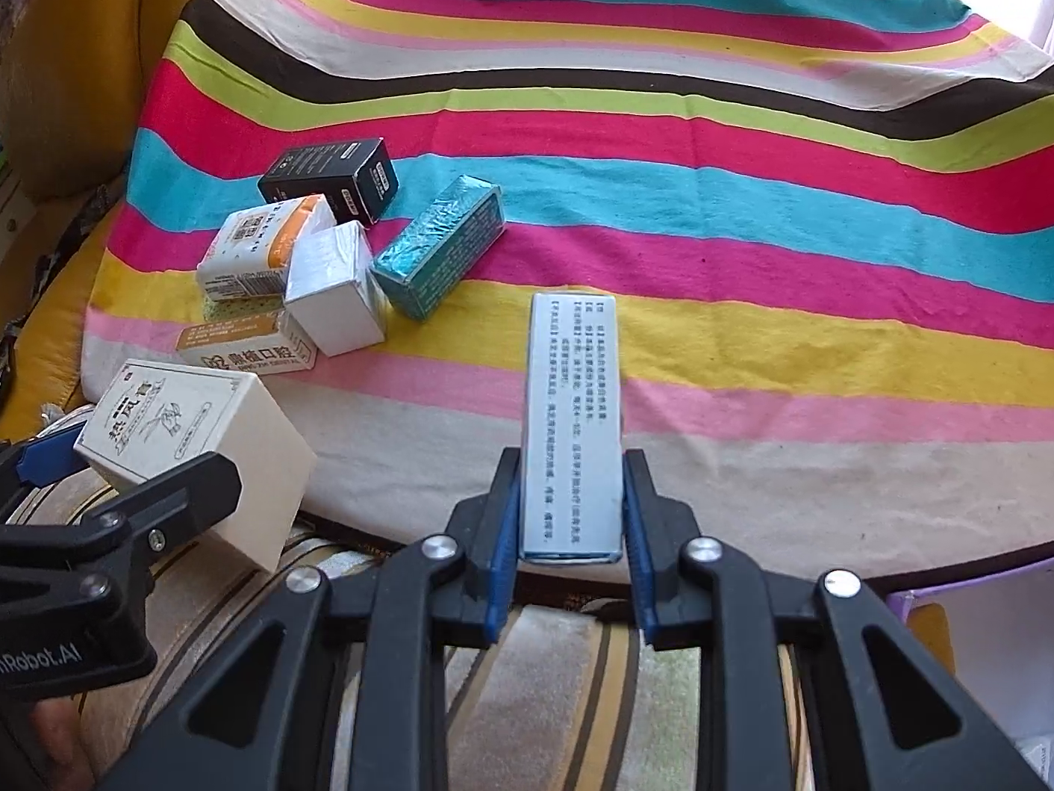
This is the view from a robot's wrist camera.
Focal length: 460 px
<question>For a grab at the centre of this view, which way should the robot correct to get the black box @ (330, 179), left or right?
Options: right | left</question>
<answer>left</answer>
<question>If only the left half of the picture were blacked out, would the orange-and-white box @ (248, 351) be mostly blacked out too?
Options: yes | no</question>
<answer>yes</answer>
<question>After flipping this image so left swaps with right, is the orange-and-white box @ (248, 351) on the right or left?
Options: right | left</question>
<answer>right</answer>
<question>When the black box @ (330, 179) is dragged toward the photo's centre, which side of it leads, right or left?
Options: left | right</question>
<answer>right</answer>
